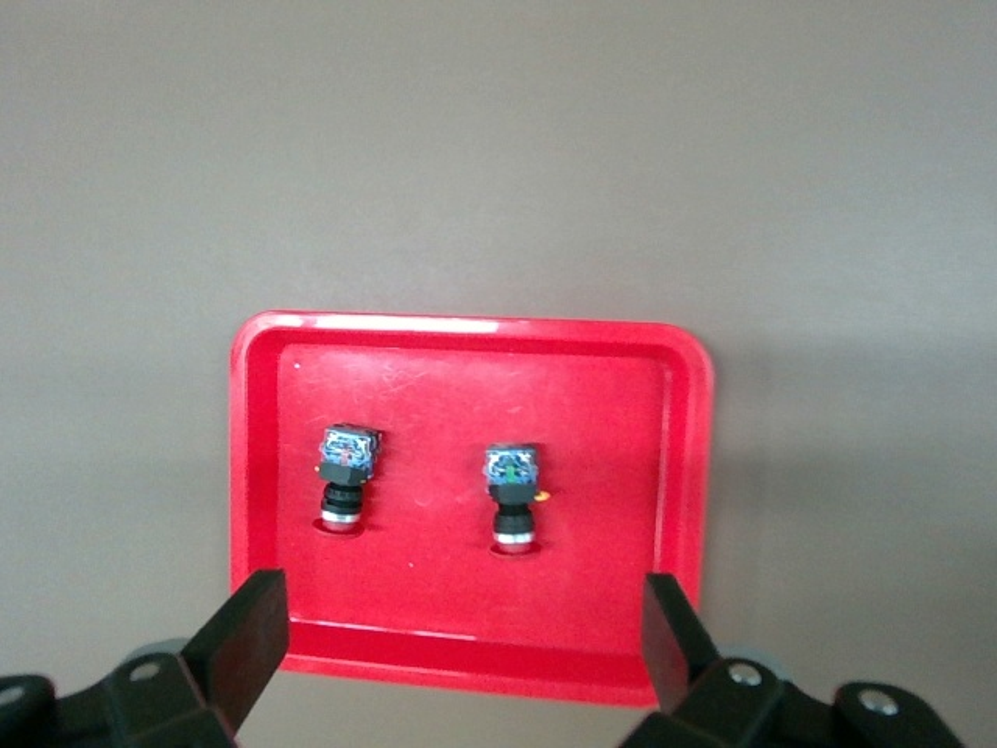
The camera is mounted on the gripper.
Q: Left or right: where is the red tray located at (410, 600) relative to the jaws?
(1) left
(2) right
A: 1
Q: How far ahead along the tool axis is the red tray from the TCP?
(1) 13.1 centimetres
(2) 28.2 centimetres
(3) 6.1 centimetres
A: 2
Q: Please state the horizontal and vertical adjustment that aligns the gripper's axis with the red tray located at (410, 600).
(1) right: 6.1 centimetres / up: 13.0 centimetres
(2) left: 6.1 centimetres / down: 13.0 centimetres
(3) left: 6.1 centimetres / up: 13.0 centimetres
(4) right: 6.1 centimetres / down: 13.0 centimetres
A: 2
